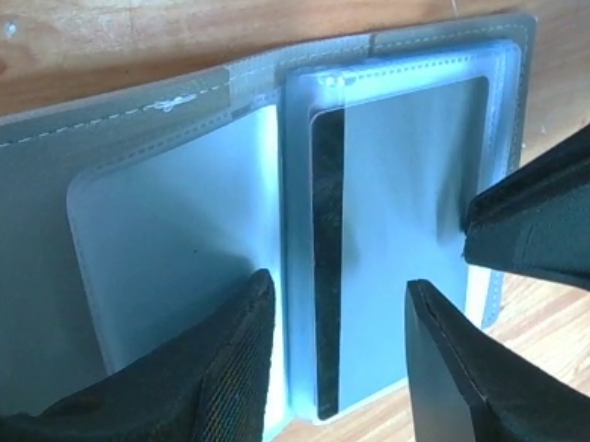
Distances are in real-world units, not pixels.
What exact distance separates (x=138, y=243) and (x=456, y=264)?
0.307 feet

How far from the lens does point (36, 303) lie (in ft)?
0.41

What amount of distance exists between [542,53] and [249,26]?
0.10 m

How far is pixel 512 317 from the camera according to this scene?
246 millimetres

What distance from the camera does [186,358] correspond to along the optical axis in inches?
3.82

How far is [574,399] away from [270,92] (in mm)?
87

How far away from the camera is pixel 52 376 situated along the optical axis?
131 millimetres

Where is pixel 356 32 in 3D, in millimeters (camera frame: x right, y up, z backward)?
(14, 44, -149)

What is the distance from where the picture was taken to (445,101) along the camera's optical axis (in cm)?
15.9

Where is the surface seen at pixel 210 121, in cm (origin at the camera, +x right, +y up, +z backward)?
(-1.7, 2.0, -13.2)

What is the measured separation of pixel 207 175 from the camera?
13.5 cm

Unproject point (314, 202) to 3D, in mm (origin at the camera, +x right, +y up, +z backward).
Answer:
(5, 4, -145)

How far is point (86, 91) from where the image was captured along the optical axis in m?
0.12

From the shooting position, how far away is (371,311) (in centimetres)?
16.8

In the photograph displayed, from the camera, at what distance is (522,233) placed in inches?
6.11

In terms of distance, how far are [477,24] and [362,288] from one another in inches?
3.00

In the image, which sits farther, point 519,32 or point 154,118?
point 519,32

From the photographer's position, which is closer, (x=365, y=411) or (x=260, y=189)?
(x=260, y=189)

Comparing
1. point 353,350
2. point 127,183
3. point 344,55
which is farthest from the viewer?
point 353,350

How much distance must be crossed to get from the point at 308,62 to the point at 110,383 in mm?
83

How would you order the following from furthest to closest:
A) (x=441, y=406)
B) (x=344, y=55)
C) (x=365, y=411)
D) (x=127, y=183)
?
(x=365, y=411) → (x=344, y=55) → (x=127, y=183) → (x=441, y=406)

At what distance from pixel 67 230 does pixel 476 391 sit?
0.08m

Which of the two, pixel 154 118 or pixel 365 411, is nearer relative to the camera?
pixel 154 118
